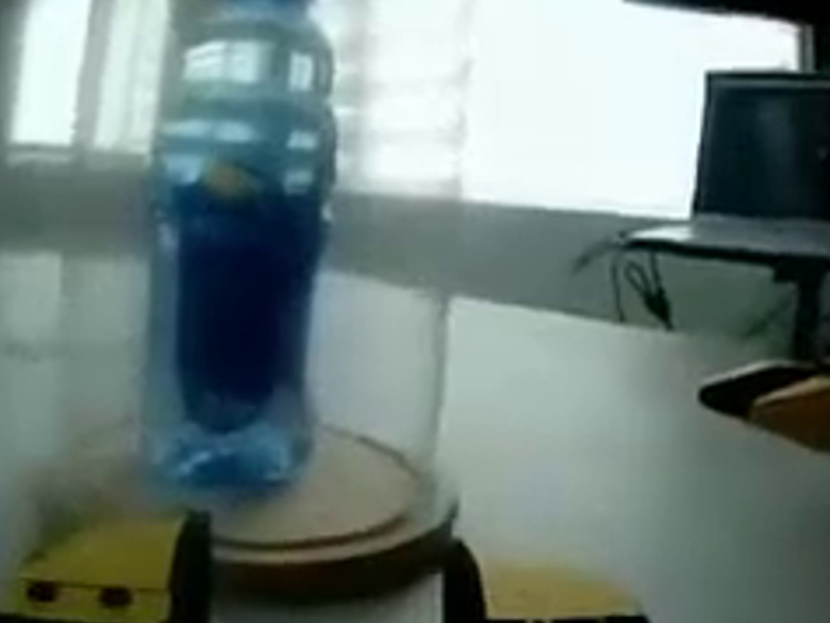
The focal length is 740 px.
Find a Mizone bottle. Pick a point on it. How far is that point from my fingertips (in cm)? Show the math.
Where the fingertips would meet: at (346, 496), depth ≈ 12.4 cm
Mizone bottle: at (239, 222), depth ≈ 25.6 cm
Ahead = object depth - fingertip depth = 25.6 - 12.4 = 13.2 cm
Right of the fingertips ≈ -3.9 cm
Down from the fingertips ≈ -4.6 cm
Straight-line distance = √(ahead² + right² + down²) = √(13.2² + (-3.9)² + (-4.6)²) = 14.5 cm
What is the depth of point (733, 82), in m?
1.01
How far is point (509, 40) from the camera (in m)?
1.71
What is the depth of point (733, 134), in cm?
100.5
